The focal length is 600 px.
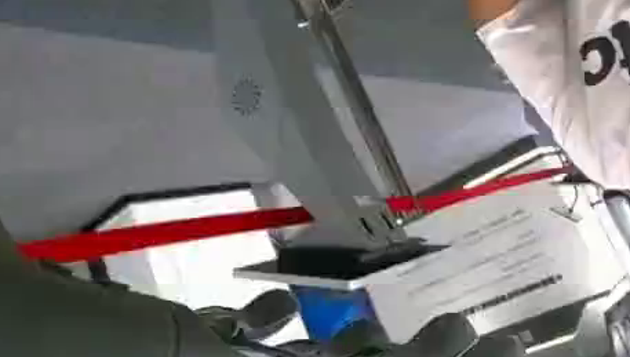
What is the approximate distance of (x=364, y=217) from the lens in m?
1.370

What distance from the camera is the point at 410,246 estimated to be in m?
1.384

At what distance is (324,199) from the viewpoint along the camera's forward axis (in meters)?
1.361

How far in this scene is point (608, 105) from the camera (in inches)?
30.09

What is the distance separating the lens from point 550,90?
82.7 centimetres

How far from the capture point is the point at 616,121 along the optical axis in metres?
0.759

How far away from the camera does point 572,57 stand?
2.613ft

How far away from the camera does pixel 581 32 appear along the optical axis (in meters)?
0.774
